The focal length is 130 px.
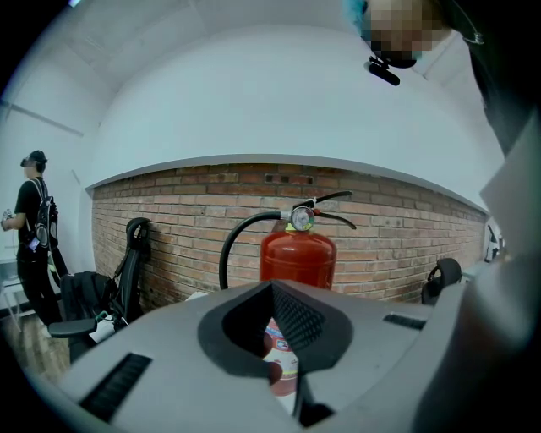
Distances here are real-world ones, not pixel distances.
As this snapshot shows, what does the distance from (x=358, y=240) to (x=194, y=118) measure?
3.313 feet

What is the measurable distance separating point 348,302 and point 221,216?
24.57 inches

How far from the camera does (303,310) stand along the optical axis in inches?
2.69

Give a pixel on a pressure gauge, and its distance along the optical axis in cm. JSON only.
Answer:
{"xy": [301, 219], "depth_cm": 18.7}

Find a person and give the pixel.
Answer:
[35, 224]

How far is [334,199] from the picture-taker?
0.569 meters

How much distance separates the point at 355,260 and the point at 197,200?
0.877m

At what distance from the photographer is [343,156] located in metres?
0.427

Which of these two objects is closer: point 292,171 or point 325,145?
point 325,145

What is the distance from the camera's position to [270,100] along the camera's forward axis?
448mm

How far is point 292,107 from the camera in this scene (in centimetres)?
44.0

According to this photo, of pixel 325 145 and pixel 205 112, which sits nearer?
pixel 325 145

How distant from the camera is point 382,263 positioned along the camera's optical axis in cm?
53.4

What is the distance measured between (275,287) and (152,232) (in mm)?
947

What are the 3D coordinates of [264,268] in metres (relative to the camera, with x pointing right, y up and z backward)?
(-0.008, -0.078, -0.186)

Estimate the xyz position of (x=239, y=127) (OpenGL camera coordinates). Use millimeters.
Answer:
(-125, 376, -460)

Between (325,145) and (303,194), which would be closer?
(325,145)

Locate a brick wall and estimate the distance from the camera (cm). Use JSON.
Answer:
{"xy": [168, 227], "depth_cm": 64.3}

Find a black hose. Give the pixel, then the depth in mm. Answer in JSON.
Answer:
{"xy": [226, 246], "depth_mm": 203}

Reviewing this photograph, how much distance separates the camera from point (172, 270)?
63.4 cm

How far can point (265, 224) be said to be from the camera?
0.594 m
